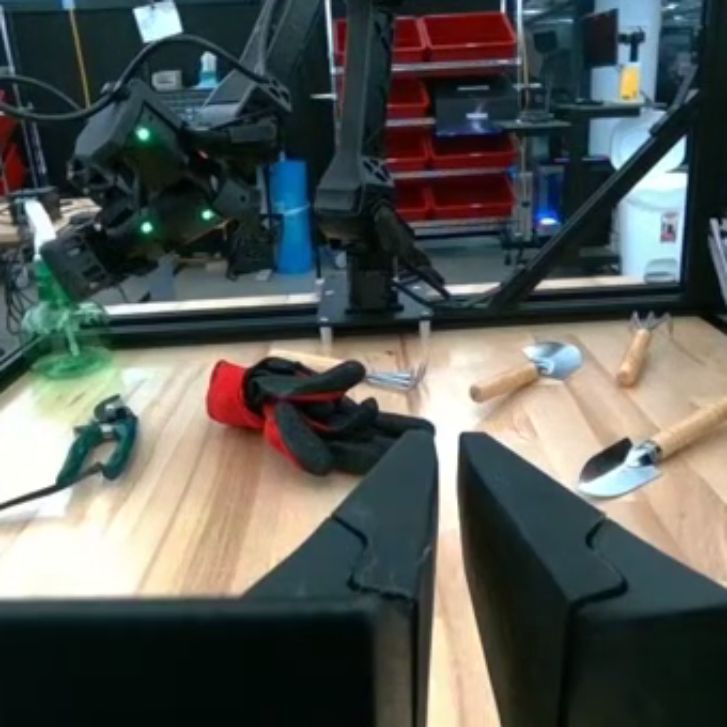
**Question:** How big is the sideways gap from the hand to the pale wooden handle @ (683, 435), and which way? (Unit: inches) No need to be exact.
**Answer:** 8 in to the right

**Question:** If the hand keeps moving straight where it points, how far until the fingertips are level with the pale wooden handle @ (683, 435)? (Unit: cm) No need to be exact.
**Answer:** 34 cm

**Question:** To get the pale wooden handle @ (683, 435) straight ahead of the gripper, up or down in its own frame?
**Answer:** down

